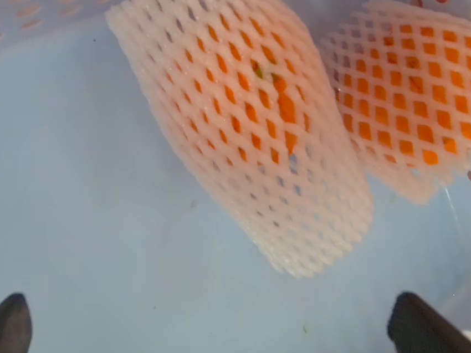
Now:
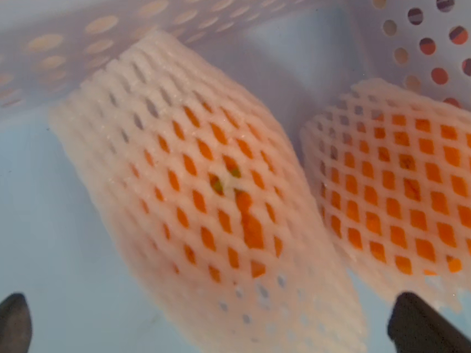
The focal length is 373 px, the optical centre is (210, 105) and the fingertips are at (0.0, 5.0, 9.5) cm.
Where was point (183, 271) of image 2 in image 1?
[230, 139]
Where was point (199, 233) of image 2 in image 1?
[243, 107]
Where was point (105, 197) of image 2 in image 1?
[160, 82]
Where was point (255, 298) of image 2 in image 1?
[287, 164]
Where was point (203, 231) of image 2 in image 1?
[246, 106]
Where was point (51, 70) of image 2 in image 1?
out of view
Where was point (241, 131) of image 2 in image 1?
[276, 27]
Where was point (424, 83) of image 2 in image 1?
[427, 3]
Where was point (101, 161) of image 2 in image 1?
[157, 53]
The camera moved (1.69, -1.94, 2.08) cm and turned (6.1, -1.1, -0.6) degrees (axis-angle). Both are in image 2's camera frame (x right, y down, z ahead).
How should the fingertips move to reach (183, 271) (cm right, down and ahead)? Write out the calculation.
In image 1: (230, 139)
Lens distortion: small, but non-square pixels can throw off triangulation
Depth ≈ 10.6 cm
Right of the camera ≈ -0.8 cm
Down from the camera ≈ 4.4 cm
Offset = (right, down, depth) - fingertips = (-0.8, 4.4, 10.6) - (0.0, 5.0, 9.5) = (-0.8, -0.6, 1.1) cm
Would the fingertips close on that exact spot? maybe
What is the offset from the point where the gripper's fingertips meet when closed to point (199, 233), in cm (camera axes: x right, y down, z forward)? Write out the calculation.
In image 1: (243, 107)
Lens distortion: small, but non-square pixels can throw off triangulation
Depth ≈ 10.5 cm
Right of the camera ≈ -0.3 cm
Down from the camera ≈ 3.4 cm
Offset = (right, down, depth) - fingertips = (-0.3, 3.4, 10.5) - (0.0, 5.0, 9.5) = (-0.3, -1.6, 1.0) cm
Would the fingertips close on that exact spot? no
